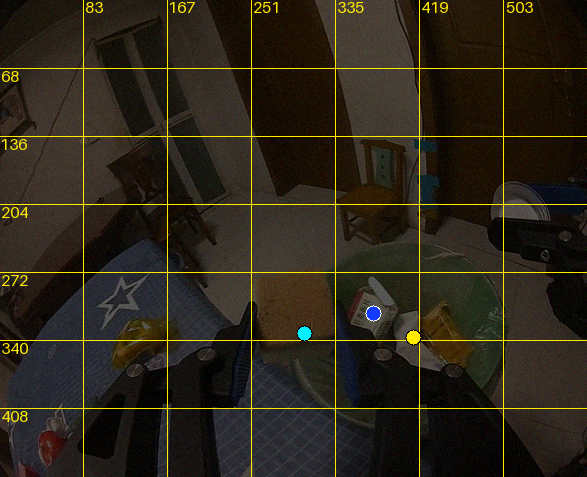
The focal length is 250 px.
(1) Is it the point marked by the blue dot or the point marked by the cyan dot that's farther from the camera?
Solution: The point marked by the blue dot.
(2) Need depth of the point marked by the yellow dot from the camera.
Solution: Approx. 10.1 inches.
